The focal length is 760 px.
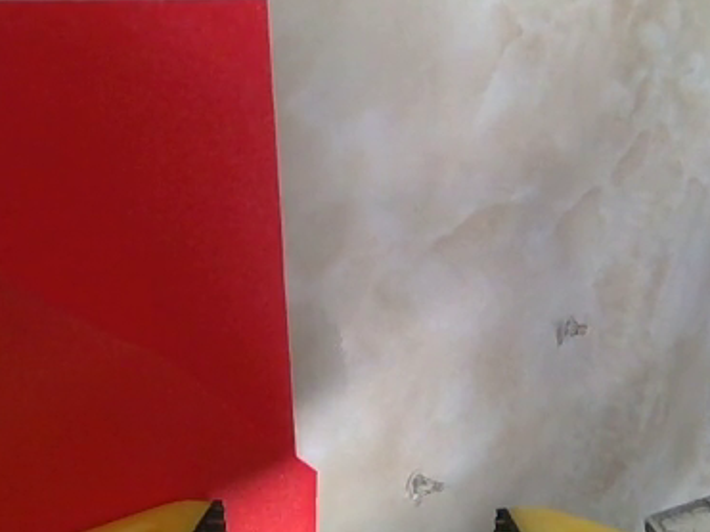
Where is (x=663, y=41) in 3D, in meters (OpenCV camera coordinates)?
(0.069, -0.051, 0.169)

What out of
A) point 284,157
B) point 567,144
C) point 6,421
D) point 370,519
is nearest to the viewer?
point 6,421

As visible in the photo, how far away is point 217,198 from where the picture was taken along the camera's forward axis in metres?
0.083

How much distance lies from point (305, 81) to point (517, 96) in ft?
0.166

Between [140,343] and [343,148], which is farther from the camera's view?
[343,148]

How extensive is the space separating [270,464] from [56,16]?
2.39 inches

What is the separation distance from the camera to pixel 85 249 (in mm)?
73

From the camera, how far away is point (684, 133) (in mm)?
190

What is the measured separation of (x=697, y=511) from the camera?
11.1 centimetres

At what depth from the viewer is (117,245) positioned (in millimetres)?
76

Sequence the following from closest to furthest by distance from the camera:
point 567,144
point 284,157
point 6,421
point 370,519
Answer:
point 6,421 → point 284,157 → point 370,519 → point 567,144

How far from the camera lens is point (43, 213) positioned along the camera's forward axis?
0.228ft

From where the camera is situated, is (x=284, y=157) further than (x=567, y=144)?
No

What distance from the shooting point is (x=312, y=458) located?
0.364ft

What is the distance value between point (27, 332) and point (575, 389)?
134 mm

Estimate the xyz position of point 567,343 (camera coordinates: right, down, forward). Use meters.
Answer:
(0.047, 0.017, 0.167)

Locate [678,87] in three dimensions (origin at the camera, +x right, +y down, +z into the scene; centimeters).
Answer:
(7.8, -4.3, 18.1)

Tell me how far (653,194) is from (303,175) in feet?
0.386

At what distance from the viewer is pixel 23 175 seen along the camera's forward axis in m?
0.067

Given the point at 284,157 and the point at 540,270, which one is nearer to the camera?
the point at 284,157

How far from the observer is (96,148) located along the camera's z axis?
0.236ft

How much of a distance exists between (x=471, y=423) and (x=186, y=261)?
0.260 feet
